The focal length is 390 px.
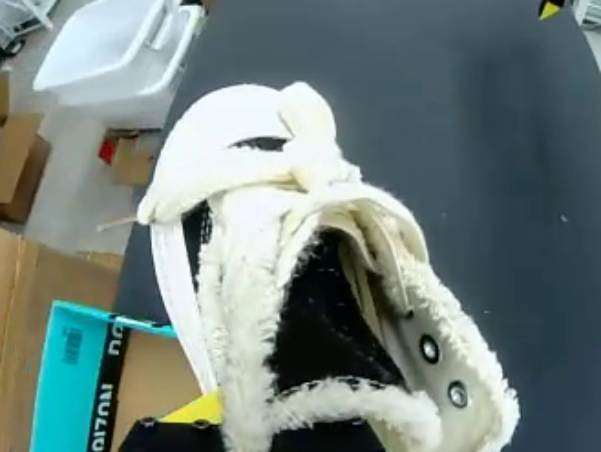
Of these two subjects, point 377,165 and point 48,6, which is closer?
point 377,165

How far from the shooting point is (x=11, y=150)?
1332mm

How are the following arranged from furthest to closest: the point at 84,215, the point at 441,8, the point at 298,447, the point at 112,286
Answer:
the point at 84,215 → the point at 112,286 → the point at 441,8 → the point at 298,447

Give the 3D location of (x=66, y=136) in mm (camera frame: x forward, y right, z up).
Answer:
(1686, -1183, 480)

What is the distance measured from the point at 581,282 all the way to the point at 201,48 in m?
0.675

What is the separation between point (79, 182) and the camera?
1.558 meters

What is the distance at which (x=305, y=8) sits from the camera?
596mm

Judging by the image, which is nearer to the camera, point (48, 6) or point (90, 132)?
point (90, 132)

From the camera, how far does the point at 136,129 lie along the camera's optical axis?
41.97 inches

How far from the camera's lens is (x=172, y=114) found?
57.3 centimetres

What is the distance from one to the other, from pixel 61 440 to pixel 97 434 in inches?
2.31

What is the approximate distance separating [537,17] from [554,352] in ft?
1.750

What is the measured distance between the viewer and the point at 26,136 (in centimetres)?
136.0

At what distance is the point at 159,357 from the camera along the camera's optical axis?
43.5 centimetres

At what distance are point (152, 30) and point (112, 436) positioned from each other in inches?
31.94

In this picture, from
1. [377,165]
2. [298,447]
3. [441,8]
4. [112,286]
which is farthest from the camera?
[112,286]

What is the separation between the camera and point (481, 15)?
52.4 centimetres

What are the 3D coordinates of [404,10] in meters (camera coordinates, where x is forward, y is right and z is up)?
(0.554, 0.181, 0.356)

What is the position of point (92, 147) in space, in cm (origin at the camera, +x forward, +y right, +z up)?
(160.8, -96.9, 38.5)

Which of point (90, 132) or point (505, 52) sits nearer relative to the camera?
point (505, 52)

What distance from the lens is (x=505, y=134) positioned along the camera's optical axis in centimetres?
45.0

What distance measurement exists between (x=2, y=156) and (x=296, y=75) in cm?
151.7

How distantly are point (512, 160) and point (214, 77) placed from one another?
457mm
